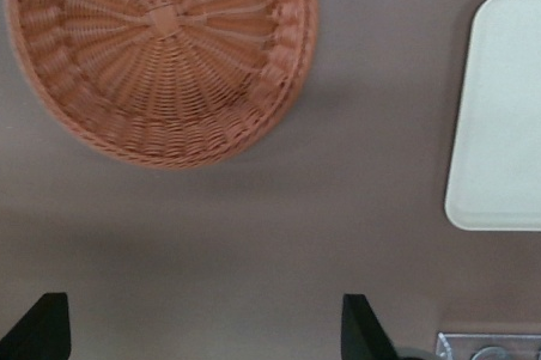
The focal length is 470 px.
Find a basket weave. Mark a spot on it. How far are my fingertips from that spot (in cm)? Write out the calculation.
Where the fingertips would meet: pixel (209, 300), depth ≈ 16.3 cm
Basket weave: pixel (162, 5), depth ≈ 46.8 cm
Forward = object depth - fingertip depth = 46.8 - 16.3 = 30.5 cm
Right of the fingertips ≈ -7.0 cm
Down from the fingertips ≈ -20.1 cm
Straight-line distance = √(forward² + right² + down²) = √(30.5² + (-7.0)² + (-20.1)²) = 37.2 cm
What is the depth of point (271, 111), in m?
0.46
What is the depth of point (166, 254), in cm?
57.1
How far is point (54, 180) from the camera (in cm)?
54.5
